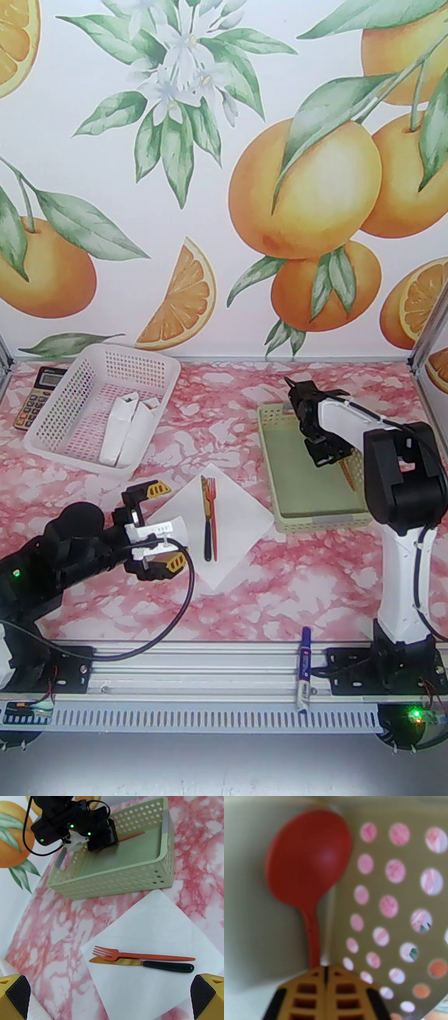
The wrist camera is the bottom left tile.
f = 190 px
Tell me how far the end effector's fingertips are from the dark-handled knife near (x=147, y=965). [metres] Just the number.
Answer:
0.201
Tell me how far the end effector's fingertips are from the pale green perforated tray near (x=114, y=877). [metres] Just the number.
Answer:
0.266
